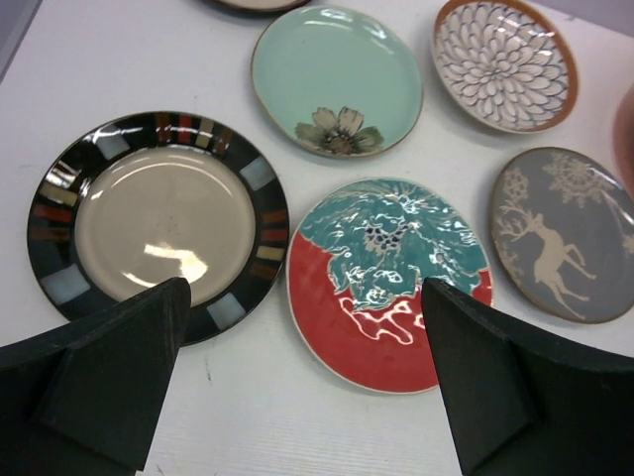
distance from camera to the red-and-teal floral plate @ (388, 283)? Roughly is fine.
39 cm

For this image, determine the depth of the surface at (255, 356). Roughly is fine.
35 cm

Is the camera more than 59 cm away from the black-striped plate @ (163, 223)? Write 1 for yes and 0 for no.
0

Say the depth of the surface at (609, 41). Roughly is fine.
56 cm

Roughly how far is the red-and-teal floral plate @ (388, 283) from the black-striped plate @ (163, 223) in the actual scene? Roughly is fine.
22 cm

Depth to the surface at (333, 159), please. Roughly is fine.
42 cm

depth of the surface at (93, 267)
Roughly is fine.
34 cm

